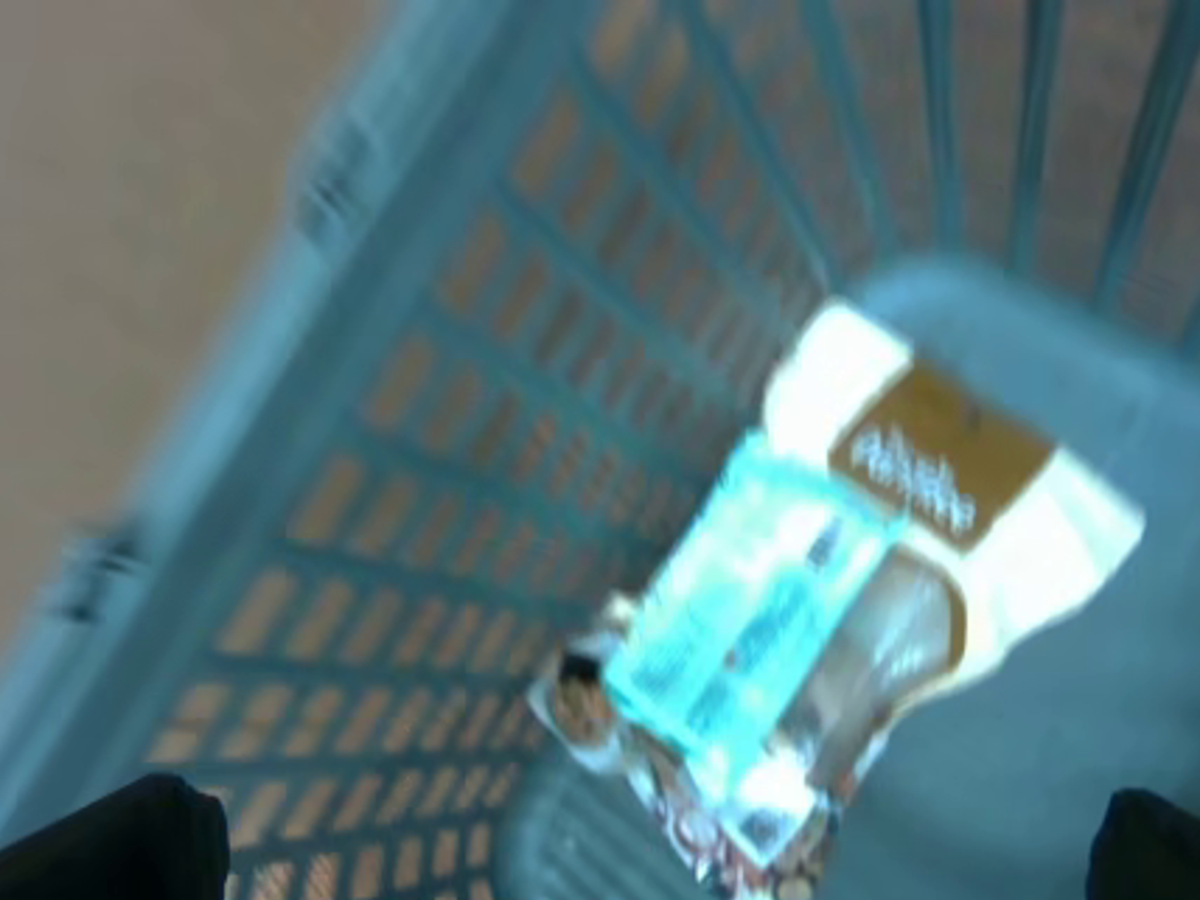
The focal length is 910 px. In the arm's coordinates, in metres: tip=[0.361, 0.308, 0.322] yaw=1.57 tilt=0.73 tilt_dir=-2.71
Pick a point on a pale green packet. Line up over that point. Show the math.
Pale green packet: pixel (786, 545)
Where the gripper would land: (899, 729)
Error right in the picture ≈ -0.036 m
Error up in the picture ≈ 0.070 m
Picture right, in the arm's axes = (cos(yaw), sin(yaw)) = (cos(1.57), sin(1.57)) = (0.001, 1.000)
Picture up, in the arm's axes = (-sin(yaw), cos(yaw)) = (-1.000, 0.001)
Move = error right * picture right + error up * picture up = -0.036 * (0.001, 1.000) + 0.070 * (-1.000, 0.001) = (-0.070, -0.036) m
New position = tip + move = (0.361, 0.308) + (-0.070, -0.036) = (0.291, 0.272) m
Length of the move = sqrt((-0.070)^2 + (-0.036)^2) = 0.079 m
Lined up already (within 0.02 m)? 0.079 >= 0.02, so no
